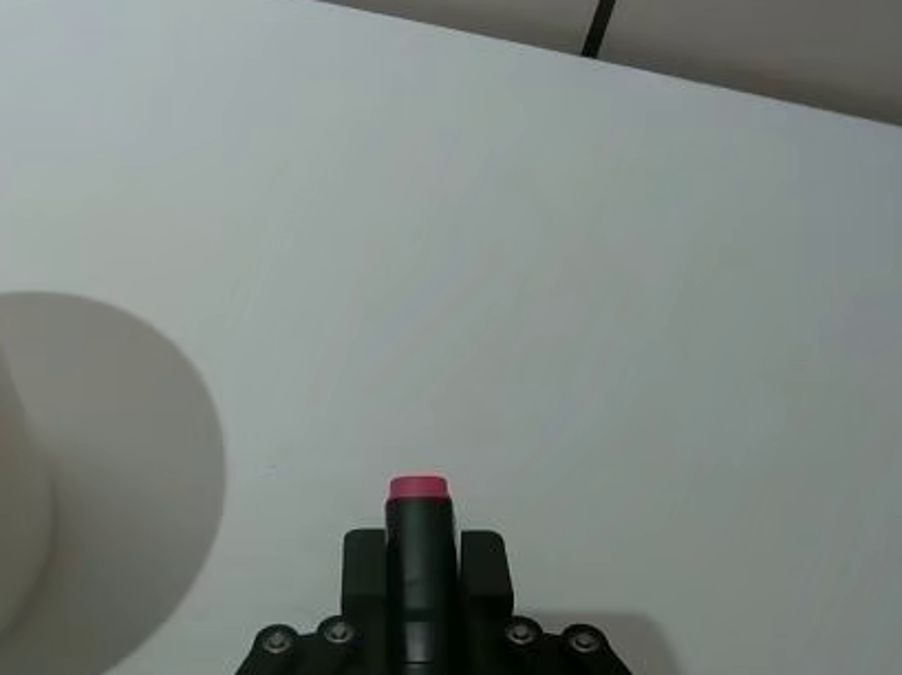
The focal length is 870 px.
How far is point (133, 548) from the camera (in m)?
0.170
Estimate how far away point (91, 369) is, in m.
0.186
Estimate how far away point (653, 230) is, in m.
0.213
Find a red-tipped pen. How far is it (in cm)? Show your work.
Position in the image: (417, 508)
Endpoints: (389, 607), (457, 605)
Size in the image = sqrt((457 - 389)^2 + (607 - 605)^2) = 68 px
Physical size: about 1.2 cm
Depth = focal length * physical size / size in the image = 870 * 1.2 / 68 = 15.4 cm
